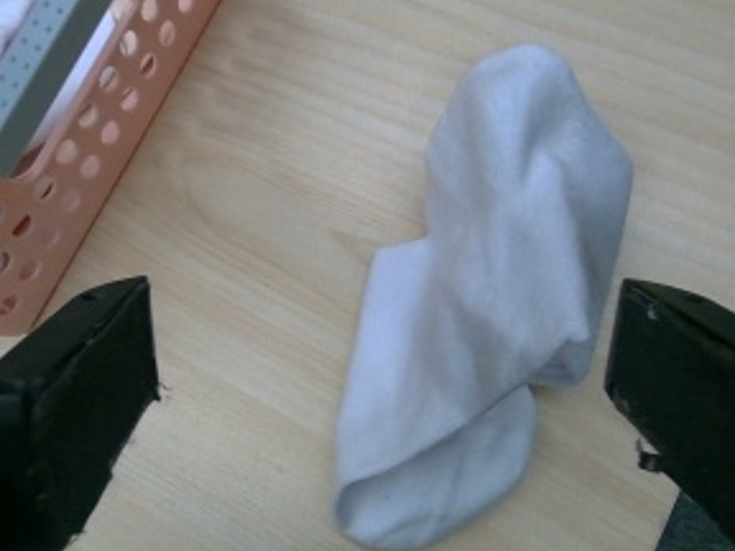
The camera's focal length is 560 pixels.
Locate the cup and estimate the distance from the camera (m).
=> Cup not found.
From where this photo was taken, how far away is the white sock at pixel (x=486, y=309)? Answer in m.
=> About 0.153 m.
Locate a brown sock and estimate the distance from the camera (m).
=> No brown sock in view.
